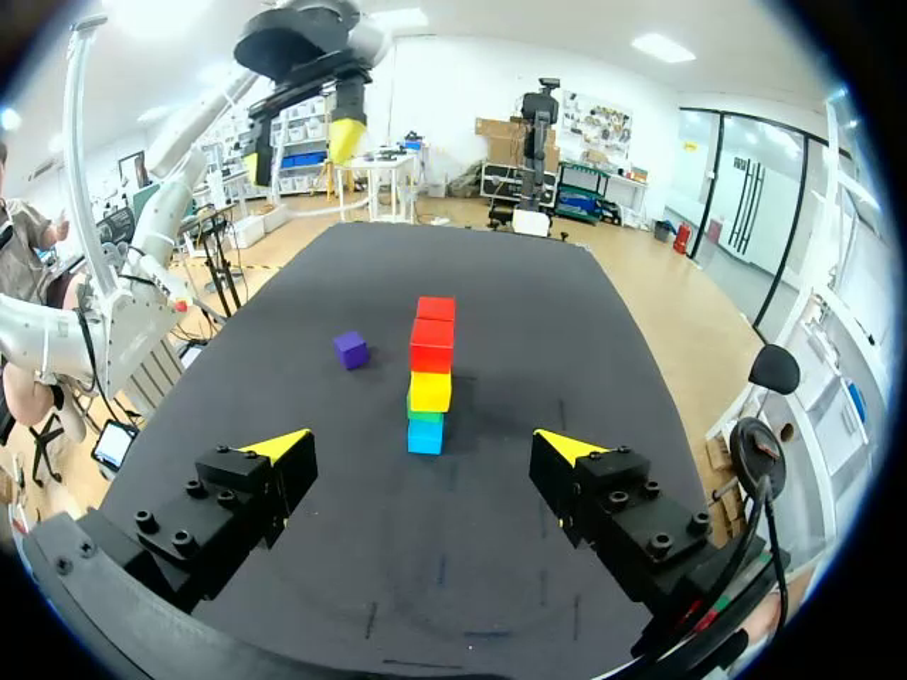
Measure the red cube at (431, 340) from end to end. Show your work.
True size ~ 3.9 cm
Opposite edges: (430, 371), (433, 320)
Size in the image = sqrt((433 - 430)**2 + (371 - 320)**2) = 51 px
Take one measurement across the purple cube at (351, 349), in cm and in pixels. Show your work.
True size ~ 4.0 cm
Opposite edges: (344, 335), (359, 365)
Size in the image = sqrt((359 - 344)**2 + (365 - 335)**2) = 34 px
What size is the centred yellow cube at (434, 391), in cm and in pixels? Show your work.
True size ~ 3.2 cm
Opposite edges: (410, 391), (451, 391)
Size in the image = 451 - 410 = 41 px
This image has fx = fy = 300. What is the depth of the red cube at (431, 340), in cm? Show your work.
Distance = focal length * true size / size in the image = 300 * 3.9 / 51 = 22.9 cm
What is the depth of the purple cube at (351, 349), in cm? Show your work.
Distance = focal length * true size / size in the image = 300 * 4.0 / 34 = 35.3 cm
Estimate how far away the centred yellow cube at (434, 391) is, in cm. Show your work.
Distance = focal length * true size / size in the image = 300 * 3.2 / 41 = 23.4 cm
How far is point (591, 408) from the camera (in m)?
0.307
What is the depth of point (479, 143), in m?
3.311
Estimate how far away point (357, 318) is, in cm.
42.7
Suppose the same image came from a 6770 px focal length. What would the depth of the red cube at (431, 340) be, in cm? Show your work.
Distance = focal length * true size / size in the image = 6770 * 3.9 / 51 = 517.7 cm
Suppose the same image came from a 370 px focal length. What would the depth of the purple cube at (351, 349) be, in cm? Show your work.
Distance = focal length * true size / size in the image = 370 * 4.0 / 34 = 43.5 cm
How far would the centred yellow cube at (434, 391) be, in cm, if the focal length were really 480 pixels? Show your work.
Distance = focal length * true size / size in the image = 480 * 3.2 / 41 = 37.5 cm
